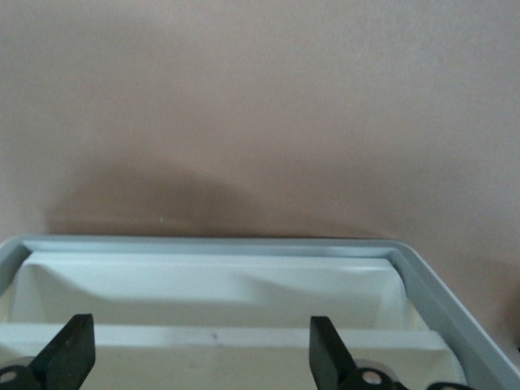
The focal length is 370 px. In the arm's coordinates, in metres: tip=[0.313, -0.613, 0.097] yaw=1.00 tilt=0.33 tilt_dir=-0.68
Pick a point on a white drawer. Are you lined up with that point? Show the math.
White drawer: pixel (205, 293)
Where the gripper would land: (216, 225)
Error right in the picture ≈ -0.008 m
Error up in the picture ≈ -0.042 m
Picture right, in the arm's axes = (cos(yaw), sin(yaw)) = (cos(1.00), sin(1.00)) = (0.540, 0.841)
Picture up, in the arm's axes = (-sin(yaw), cos(yaw)) = (-0.841, 0.540)
Move = error right × picture right + error up × picture up = -0.008 × (0.540, 0.841) + (-0.042) × (-0.841, 0.540) = (0.031, -0.029) m
New position = tip + move = (0.313, -0.613) + (0.031, -0.029) = (0.344, -0.642) m
Distance to move = √(0.031² + (-0.029)²) = 0.042 m
Lined up (within 0.02 m)? 0.042 ≥ 0.02, so no
